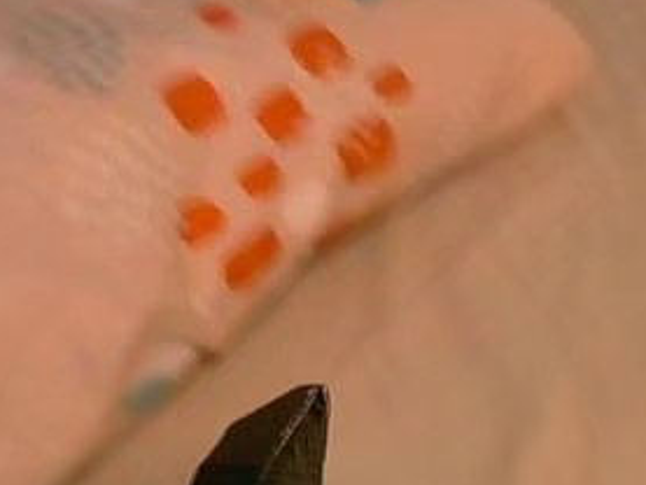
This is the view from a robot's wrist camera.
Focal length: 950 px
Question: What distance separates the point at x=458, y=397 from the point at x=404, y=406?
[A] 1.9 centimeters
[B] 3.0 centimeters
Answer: B

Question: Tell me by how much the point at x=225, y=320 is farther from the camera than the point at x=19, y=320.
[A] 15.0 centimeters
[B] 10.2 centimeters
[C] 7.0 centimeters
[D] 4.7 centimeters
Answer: C

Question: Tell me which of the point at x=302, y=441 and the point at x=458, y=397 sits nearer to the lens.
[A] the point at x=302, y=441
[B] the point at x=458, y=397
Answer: A

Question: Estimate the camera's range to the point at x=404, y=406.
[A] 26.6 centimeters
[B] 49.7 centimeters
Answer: B

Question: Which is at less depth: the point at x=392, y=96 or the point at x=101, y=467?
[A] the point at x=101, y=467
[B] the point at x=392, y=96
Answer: A

